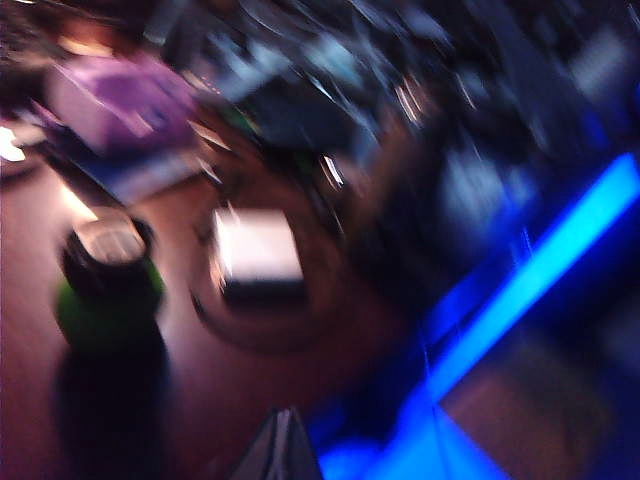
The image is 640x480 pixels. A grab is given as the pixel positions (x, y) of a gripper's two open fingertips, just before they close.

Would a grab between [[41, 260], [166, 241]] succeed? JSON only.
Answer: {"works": true}

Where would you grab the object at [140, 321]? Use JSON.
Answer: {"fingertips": [[44, 277], [170, 267]]}

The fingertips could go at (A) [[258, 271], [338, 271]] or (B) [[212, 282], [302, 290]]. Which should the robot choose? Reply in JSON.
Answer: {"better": "B", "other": "finger_hits_object"}

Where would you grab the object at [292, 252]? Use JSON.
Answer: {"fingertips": [[213, 280], [301, 282]]}

